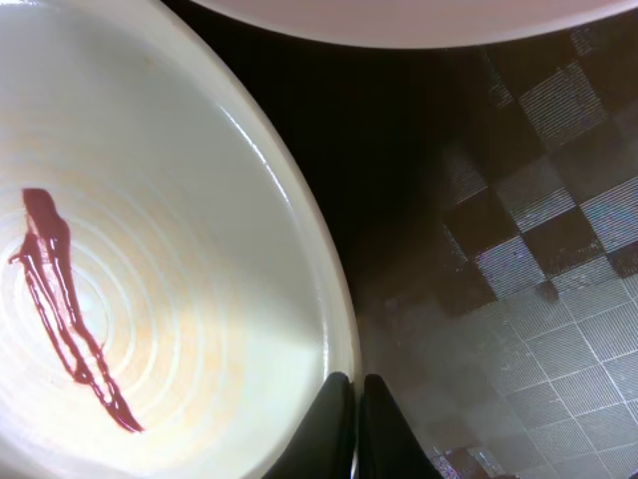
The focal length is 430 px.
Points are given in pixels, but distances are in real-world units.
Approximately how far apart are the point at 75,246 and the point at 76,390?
1.86 inches

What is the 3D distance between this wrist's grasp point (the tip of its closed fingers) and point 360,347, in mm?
24

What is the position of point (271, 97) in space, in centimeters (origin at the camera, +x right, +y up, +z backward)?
(-1.0, 3.2, -9.8)

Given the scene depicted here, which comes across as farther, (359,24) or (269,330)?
(269,330)

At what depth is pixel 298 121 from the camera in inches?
3.91

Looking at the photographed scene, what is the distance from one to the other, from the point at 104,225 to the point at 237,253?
0.036 m

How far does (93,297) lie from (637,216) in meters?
0.134

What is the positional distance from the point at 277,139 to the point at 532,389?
88 mm

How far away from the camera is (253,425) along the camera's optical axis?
119 millimetres

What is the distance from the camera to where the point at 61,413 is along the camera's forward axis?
140 millimetres

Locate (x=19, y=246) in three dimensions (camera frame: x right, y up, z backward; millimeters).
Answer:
(-81, -2, -124)

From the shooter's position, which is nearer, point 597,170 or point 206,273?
point 597,170

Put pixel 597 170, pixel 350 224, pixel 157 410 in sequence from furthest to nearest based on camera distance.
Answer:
pixel 157 410, pixel 350 224, pixel 597 170

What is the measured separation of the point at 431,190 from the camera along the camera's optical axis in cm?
9.6

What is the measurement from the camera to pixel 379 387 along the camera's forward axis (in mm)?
83

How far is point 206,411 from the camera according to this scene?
12.3 cm

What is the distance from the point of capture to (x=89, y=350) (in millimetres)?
129

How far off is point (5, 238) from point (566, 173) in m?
0.143

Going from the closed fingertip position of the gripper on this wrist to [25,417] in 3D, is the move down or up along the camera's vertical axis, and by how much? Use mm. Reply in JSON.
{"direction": "down", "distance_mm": 22}

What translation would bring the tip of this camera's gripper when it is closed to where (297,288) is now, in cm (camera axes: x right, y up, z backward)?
(-1.3, 2.3, -0.9)

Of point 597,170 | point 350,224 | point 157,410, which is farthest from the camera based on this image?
point 157,410

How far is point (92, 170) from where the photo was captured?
0.110 metres

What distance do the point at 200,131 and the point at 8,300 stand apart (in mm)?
82

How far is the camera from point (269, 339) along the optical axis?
11.0 centimetres

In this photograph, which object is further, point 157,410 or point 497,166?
point 157,410

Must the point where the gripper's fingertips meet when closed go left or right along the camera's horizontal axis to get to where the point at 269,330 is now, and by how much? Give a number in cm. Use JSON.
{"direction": "left", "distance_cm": 2.0}

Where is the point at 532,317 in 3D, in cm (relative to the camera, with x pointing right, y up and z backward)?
(5.1, -1.9, -9.9)
